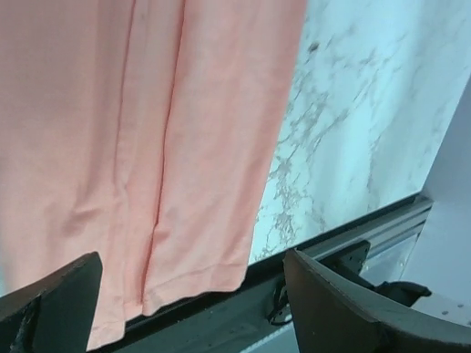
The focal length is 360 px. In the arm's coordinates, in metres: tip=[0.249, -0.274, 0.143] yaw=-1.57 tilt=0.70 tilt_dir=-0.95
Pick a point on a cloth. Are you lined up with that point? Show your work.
Cloth: pixel (133, 110)
Going straight down, the gripper lands at: (85, 170)
Error right in the image ≈ 0.038 m
Error up in the image ≈ 0.035 m
Image right, in the arm's axes = (cos(yaw), sin(yaw)) = (cos(-1.57), sin(-1.57)) = (0.001, -1.000)
Image up, in the arm's axes = (-sin(yaw), cos(yaw)) = (1.000, 0.001)
Move = error right × image right + error up × image up = 0.038 × (0.001, -1.000) + 0.035 × (1.000, 0.001) = (0.035, -0.038) m
Goal = tip + move = (0.249, -0.274) + (0.035, -0.038) = (0.284, -0.312) m
Length of the move = √(0.035² + (-0.038)²) = 0.052 m
Lined up (within 0.02 m)? 0.052 ≥ 0.02, so no
